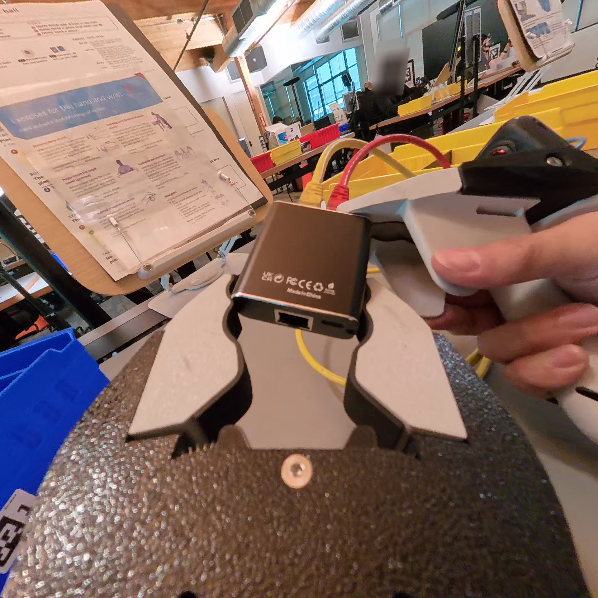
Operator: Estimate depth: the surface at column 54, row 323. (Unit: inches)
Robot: 53.1 inches
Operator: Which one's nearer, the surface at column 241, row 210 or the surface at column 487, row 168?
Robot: The surface at column 487, row 168
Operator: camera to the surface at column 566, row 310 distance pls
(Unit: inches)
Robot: 4.2 inches
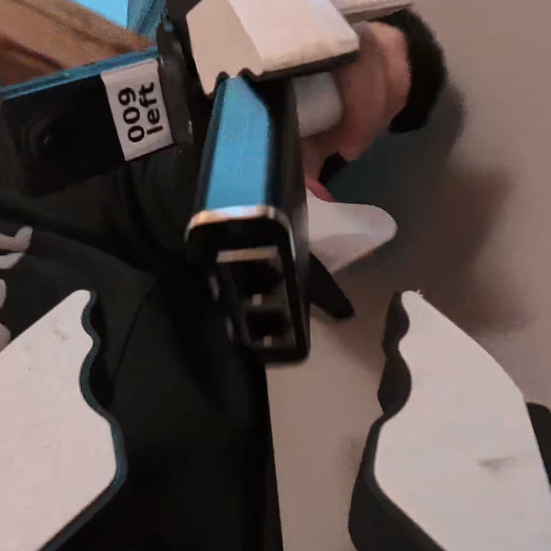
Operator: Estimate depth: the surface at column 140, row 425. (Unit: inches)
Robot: 12.1 inches
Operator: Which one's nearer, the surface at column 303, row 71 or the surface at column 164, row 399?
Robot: The surface at column 303, row 71
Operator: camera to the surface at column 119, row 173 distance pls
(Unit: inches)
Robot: 17.0 inches
